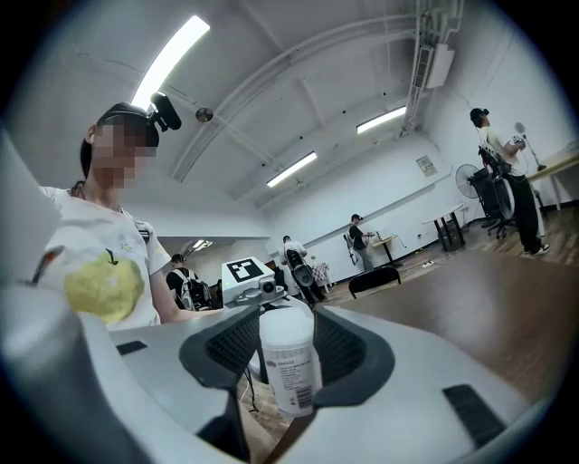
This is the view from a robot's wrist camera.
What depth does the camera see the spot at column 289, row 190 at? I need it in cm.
The spot at column 289, row 190 sits about 368.0 centimetres away.
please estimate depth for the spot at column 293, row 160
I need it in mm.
The depth is 2941 millimetres.
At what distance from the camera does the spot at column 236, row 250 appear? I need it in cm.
Estimated at 474.6 centimetres.
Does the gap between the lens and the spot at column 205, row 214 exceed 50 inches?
Yes
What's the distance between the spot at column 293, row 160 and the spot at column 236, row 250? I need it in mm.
That's roughly 3513 millimetres.
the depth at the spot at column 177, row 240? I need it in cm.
Close to 203.2 centimetres.
